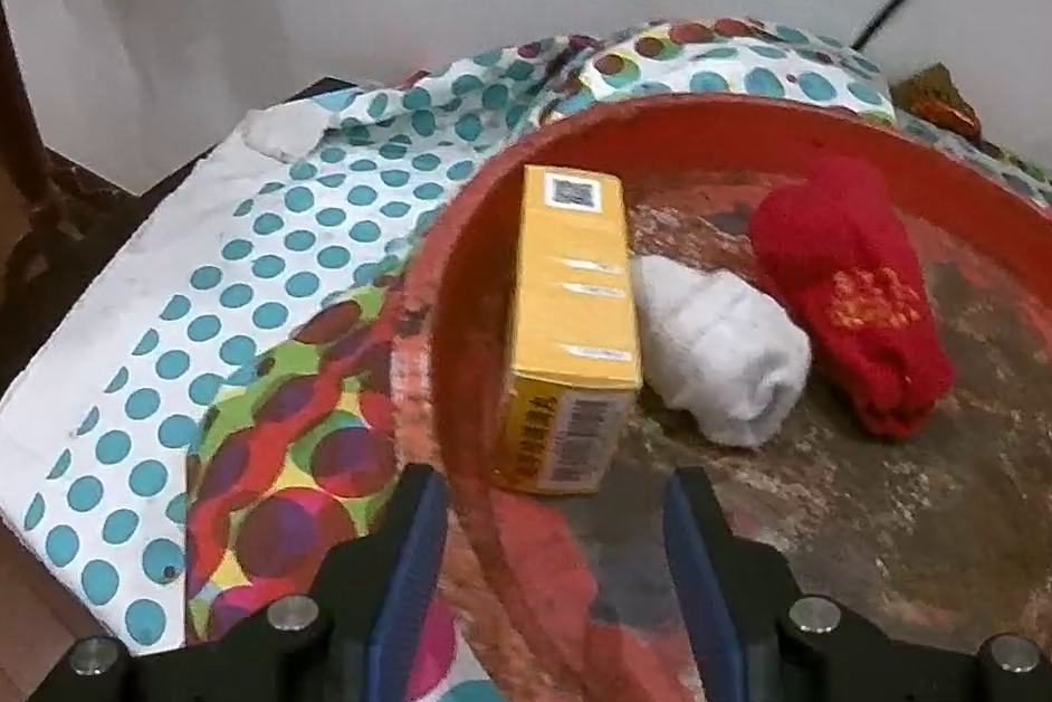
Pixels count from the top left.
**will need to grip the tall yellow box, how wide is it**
Approximately 3.1 cm.

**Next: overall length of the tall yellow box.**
Approximately 9.8 cm.

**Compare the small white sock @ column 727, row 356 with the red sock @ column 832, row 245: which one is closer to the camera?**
The small white sock.

